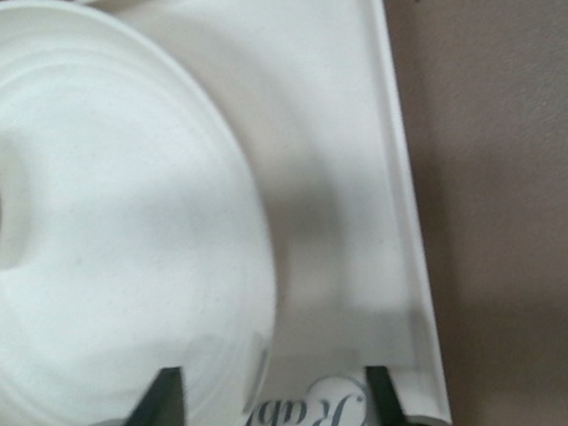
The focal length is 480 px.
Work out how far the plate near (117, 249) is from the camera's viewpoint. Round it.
It's 8 inches away.

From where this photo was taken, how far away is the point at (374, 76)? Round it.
Its depth is about 6 inches.

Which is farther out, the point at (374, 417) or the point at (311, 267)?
The point at (311, 267).

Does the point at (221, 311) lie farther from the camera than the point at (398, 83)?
Yes

